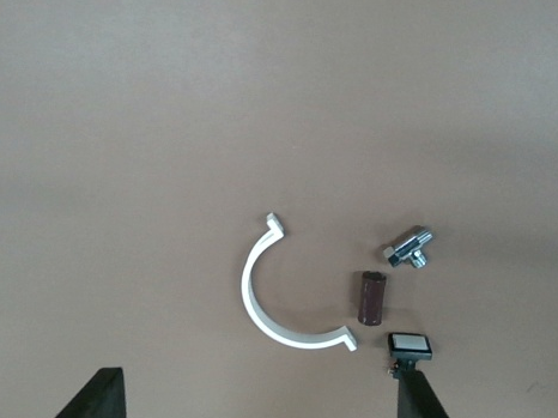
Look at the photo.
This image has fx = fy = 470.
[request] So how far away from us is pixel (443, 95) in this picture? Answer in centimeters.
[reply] Pixel (443, 95) sits about 50.9 cm away.
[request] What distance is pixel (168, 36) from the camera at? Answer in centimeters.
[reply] That's 51.8 cm.
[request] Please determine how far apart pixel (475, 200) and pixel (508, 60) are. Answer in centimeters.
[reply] Looks like 15.7 cm.
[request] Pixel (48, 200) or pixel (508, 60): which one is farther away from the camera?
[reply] Pixel (48, 200) is further away.
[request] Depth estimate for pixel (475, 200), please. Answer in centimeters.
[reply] That's 53.6 cm.
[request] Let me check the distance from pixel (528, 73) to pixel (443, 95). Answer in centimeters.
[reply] Best guess: 9.2 cm.
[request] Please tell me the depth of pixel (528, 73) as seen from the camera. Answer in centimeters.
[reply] Looks like 49.6 cm.
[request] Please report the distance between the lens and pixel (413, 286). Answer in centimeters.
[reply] Maybe 56.9 cm.
